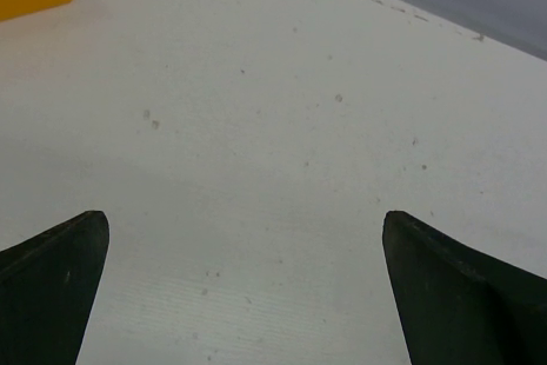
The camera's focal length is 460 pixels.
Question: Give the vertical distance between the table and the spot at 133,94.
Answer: 0 mm

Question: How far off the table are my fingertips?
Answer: 203 mm

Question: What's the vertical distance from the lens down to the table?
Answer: 343 mm

